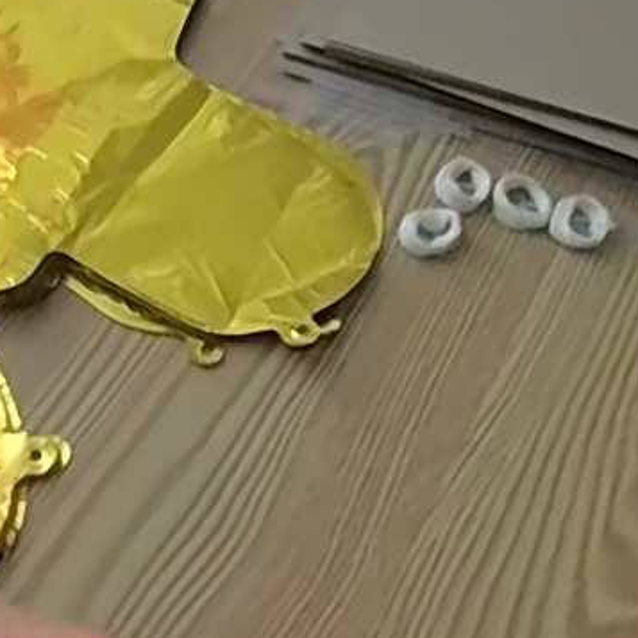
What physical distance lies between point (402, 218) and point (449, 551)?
149 mm

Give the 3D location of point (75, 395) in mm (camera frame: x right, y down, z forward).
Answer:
(-99, 31, 400)

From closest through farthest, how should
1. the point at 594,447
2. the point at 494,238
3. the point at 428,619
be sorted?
the point at 428,619, the point at 594,447, the point at 494,238

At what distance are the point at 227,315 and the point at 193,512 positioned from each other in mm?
85

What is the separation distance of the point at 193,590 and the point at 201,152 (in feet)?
0.672

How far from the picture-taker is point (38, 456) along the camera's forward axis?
37.8 cm

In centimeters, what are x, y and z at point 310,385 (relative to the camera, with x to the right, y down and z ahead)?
(-0.4, 2.7, 41.0)

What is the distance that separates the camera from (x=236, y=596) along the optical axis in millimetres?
363

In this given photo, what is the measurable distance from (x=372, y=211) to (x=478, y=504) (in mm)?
139

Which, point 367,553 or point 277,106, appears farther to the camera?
point 277,106

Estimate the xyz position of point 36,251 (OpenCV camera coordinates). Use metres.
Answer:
(-0.121, -0.029, 0.417)

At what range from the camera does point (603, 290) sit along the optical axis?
1.459 ft

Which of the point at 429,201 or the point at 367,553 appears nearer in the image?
the point at 367,553

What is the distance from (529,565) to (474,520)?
0.024 meters

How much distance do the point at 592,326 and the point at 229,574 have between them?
7.23 inches

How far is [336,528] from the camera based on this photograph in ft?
1.242

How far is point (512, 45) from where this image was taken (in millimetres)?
518

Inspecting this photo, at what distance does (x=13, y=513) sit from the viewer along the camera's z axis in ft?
1.210

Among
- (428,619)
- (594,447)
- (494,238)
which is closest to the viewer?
(428,619)

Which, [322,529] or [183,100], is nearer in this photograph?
[322,529]

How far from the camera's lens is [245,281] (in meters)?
0.430

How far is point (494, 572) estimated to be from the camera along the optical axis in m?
0.376

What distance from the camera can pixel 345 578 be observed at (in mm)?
369
